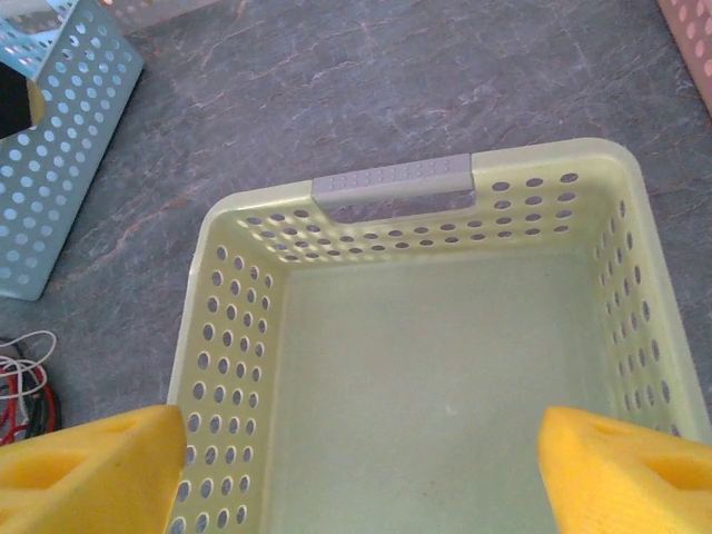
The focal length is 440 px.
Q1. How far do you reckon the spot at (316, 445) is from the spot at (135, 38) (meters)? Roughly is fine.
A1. 0.48

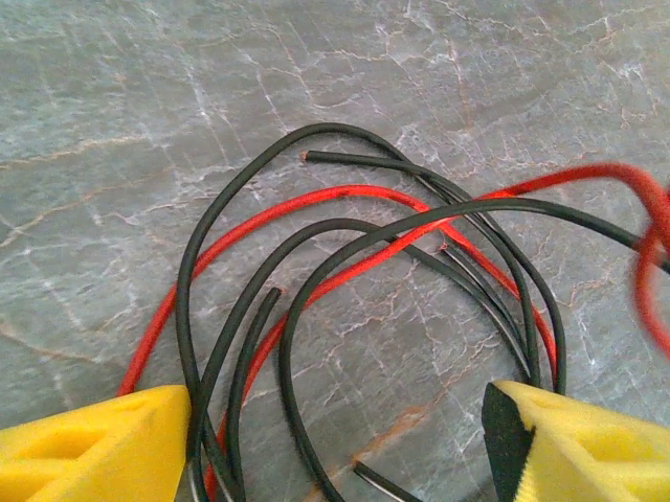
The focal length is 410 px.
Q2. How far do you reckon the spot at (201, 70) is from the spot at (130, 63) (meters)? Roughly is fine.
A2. 0.02

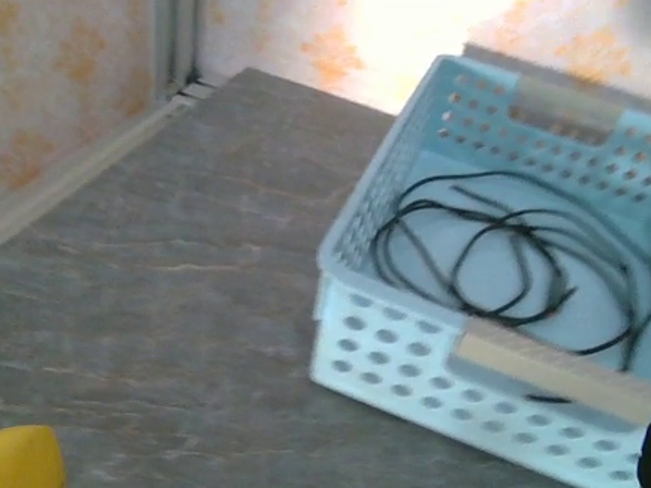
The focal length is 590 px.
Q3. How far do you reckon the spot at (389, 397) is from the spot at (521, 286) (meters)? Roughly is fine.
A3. 0.15

